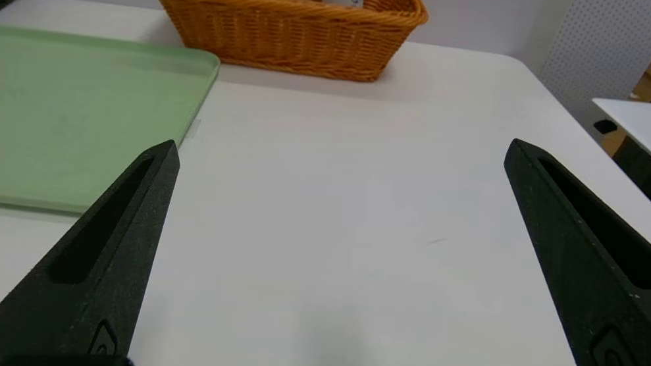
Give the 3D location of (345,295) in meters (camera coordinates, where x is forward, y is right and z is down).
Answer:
(0.251, 0.011, 0.065)

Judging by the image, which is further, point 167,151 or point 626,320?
point 167,151

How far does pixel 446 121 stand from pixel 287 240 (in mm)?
249

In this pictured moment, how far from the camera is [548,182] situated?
0.11m

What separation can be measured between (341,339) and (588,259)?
0.16 meters

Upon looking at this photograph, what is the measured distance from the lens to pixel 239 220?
0.29 metres

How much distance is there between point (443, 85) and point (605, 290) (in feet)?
1.54

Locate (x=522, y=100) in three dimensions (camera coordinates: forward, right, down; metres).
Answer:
(0.521, 0.235, -0.099)

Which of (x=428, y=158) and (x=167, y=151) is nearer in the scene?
(x=167, y=151)

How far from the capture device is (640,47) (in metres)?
1.42

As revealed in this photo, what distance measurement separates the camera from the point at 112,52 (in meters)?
0.46

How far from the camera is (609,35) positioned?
4.591 ft

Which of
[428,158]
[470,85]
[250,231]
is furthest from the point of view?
[470,85]

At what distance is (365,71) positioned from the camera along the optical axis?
0.48 metres

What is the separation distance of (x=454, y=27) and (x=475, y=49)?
49 millimetres

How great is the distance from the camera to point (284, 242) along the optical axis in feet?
0.91

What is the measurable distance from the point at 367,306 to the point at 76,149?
0.810ft

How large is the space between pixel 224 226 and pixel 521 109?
0.38 m

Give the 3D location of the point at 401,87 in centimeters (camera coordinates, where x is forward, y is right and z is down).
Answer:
(50.2, 8.8, -11.1)

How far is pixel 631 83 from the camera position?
152.0cm

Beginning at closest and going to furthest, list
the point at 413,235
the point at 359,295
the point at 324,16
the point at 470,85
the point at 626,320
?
the point at 626,320 < the point at 359,295 < the point at 413,235 < the point at 324,16 < the point at 470,85

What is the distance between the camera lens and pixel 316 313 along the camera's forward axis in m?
0.24
